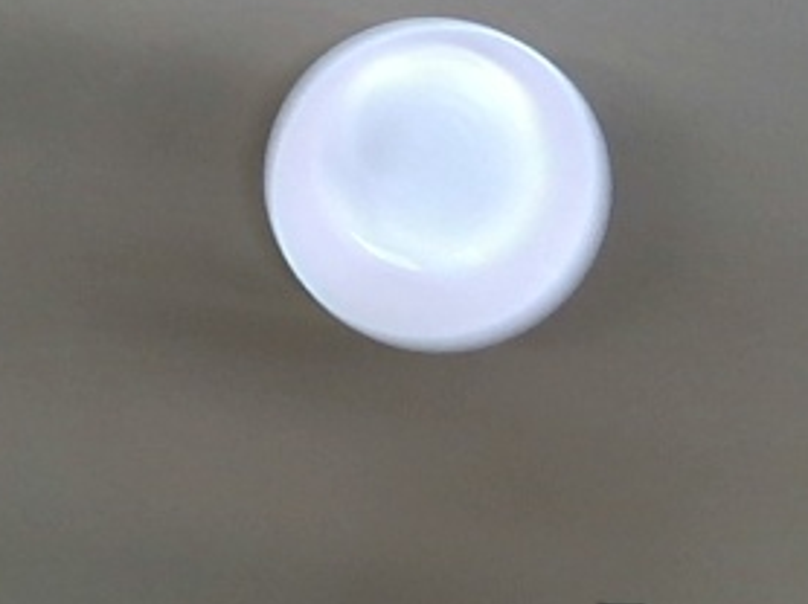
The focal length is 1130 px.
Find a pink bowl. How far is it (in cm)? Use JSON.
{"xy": [434, 190], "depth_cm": 44.1}
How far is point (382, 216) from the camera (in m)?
0.444
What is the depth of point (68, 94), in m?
0.442
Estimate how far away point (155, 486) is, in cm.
48.3
